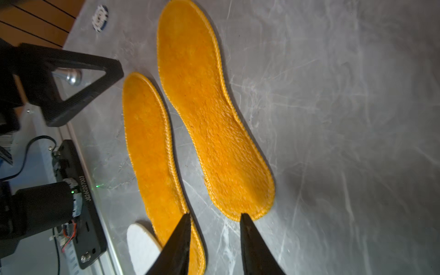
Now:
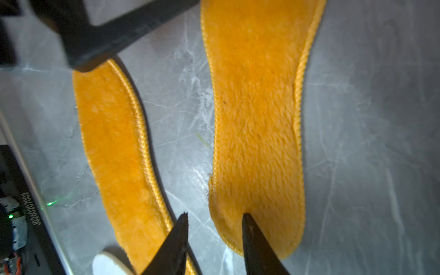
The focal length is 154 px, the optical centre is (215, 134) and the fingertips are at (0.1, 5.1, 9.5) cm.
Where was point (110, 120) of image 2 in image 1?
[146, 125]
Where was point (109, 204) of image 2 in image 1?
[142, 186]
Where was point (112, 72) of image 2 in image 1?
[150, 90]
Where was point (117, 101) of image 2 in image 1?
[152, 112]
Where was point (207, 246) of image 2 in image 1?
[210, 223]
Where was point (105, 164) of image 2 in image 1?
[141, 157]
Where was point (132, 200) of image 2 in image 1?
[159, 184]
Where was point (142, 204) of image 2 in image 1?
[166, 187]
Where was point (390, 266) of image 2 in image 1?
[343, 245]
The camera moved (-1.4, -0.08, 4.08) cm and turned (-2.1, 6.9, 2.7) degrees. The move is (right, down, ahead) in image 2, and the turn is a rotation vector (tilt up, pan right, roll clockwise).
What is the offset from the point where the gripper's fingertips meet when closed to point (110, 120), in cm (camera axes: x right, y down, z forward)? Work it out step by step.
In image 1: (146, 125)
Lens distortion: small
With the camera's turn undone = (146, 125) rotated by (2.1, -6.9, -2.7) degrees = (122, 122)
Parallax in x = 122 - 110 = 12 px
Pixels from centre = 122 - 215 = -93 px
Depth = (focal length * move right - pixels from centre * move ahead) / parallax = (154 * (-1.4) - (-93) * 4.08) / 12 = (-215.6 - (-379.44)) / 12 = 163.84 / 12 = 13.7 cm
Right of the camera = (x - centre x) * depth / focal length = (110 - 215) * 13.7 / 154 = -9.3 cm
Down from the camera = (y - centre y) * depth / focal length = (120 - 134) * 13.7 / 154 = -1.2 cm
Offset = (right, down, depth) - fingertips = (-9.3, -1.2, 13.7) - (0.1, 5.1, 9.5) = (-9.4, -6.3, 4.2) cm
If I closed now, would that point be between the fingertips? no
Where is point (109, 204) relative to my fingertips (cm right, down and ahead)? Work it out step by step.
In image 1: (142, 186)
Lens distortion: small
With the camera's turn undone = (142, 186) rotated by (2.1, -6.9, -2.7) degrees = (122, 187)
Parallax in y = 187 - 204 = -17 px
Pixels from centre = 187 - 134 = 53 px
Depth = (focal length * move down - pixels from centre * move ahead) / parallax = (154 * (-0.08) - 53 * 4.08) / (-17) = (-12.32 - 216.24) / (-17) = -228.56 / (-17) = 13.4 cm
Right of the camera ≈ -9.2 cm
Down from the camera ≈ 5.6 cm
Offset = (right, down, depth) - fingertips = (-9.2, 5.6, 13.4) - (0.1, 5.1, 9.5) = (-9.3, 0.5, 3.9) cm
If I closed now, would that point be between the fingertips? no
